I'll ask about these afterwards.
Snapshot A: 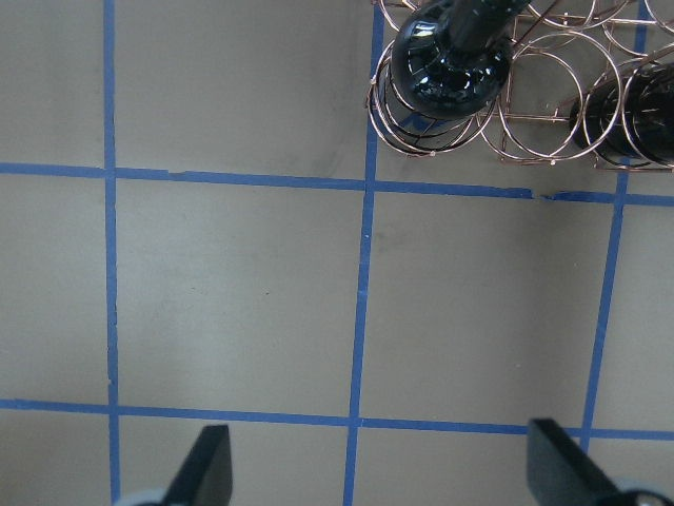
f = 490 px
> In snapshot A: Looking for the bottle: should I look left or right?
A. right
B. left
A.
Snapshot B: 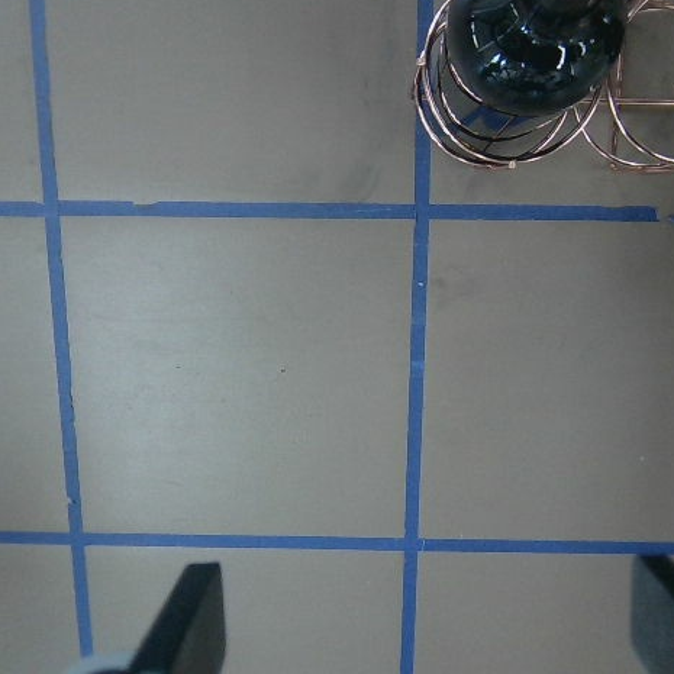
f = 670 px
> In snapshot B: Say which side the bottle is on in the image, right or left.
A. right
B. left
A.
